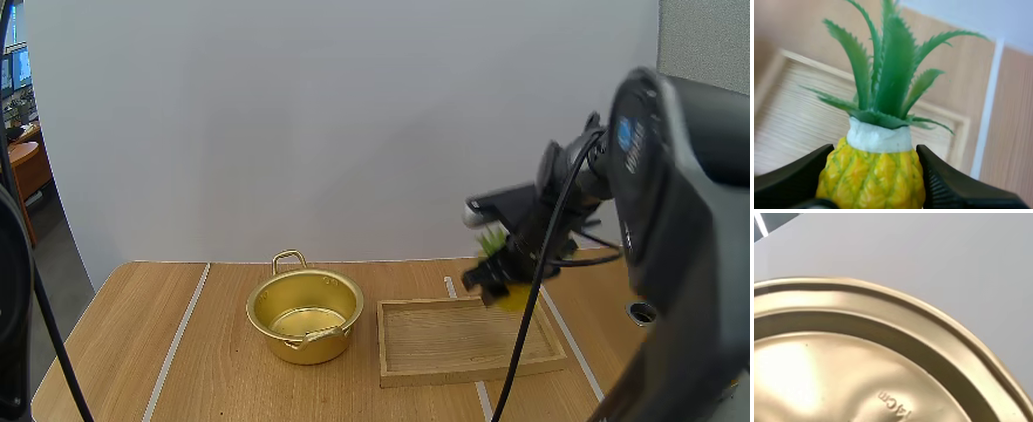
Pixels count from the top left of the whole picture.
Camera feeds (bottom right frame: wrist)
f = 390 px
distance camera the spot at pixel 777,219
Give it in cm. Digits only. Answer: 295.3
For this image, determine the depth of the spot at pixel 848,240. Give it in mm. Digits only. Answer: 368
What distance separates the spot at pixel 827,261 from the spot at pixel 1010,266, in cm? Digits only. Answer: 16.1
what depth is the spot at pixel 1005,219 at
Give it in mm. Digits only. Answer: 382
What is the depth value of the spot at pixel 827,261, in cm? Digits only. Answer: 35.8
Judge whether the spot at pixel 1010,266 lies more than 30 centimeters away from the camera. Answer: yes
